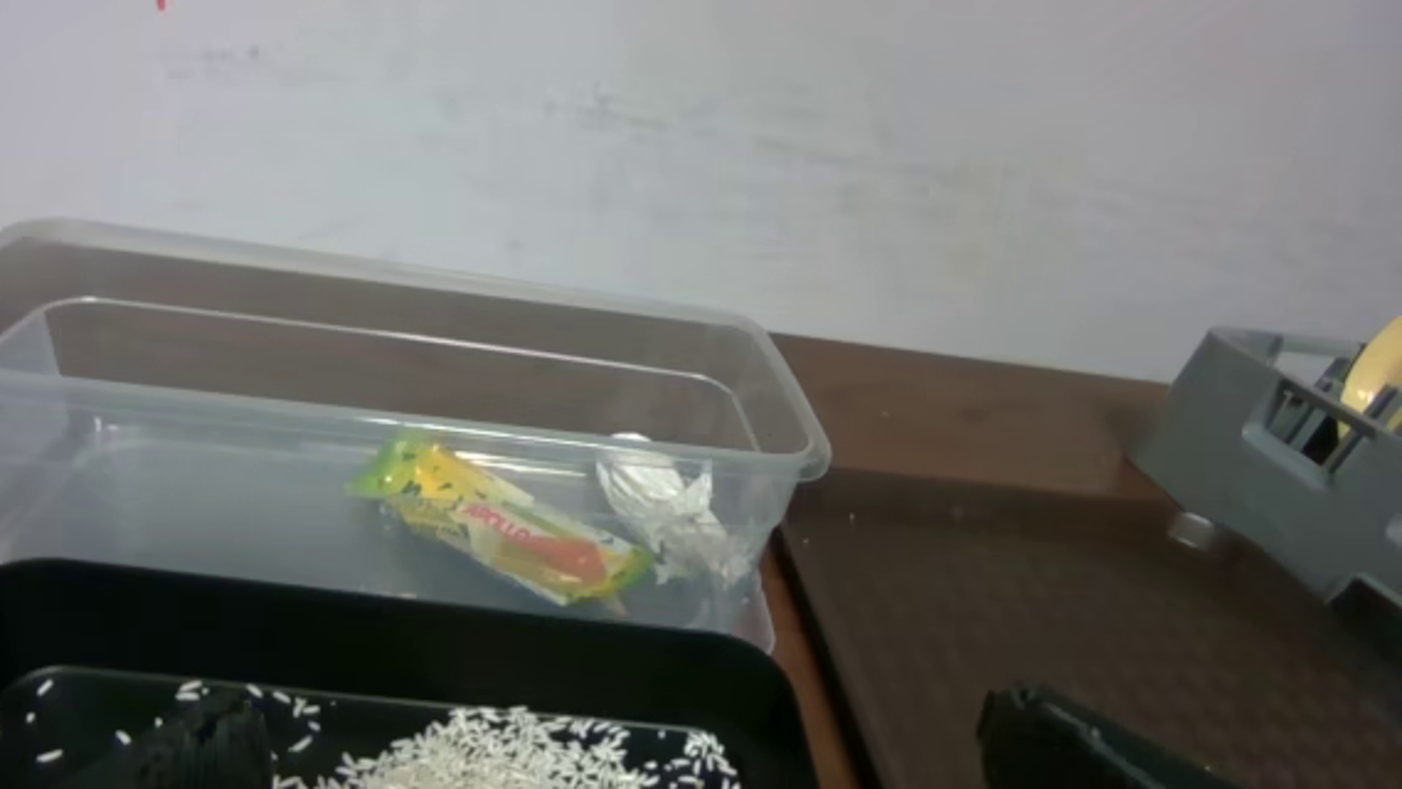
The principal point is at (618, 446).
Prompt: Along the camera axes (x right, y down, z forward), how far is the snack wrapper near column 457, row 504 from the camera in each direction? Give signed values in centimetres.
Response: (-5.5, 2.0, 27.0)

